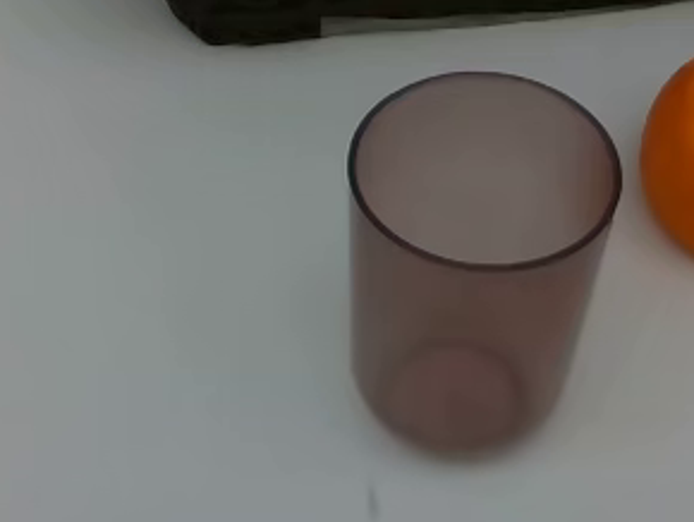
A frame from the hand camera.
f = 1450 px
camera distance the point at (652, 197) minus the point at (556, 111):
10.0 centimetres
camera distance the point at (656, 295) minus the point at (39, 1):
-8.7 centimetres
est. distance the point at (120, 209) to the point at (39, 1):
11.8 centimetres
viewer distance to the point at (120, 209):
50.0 centimetres
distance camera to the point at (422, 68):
55.4 centimetres
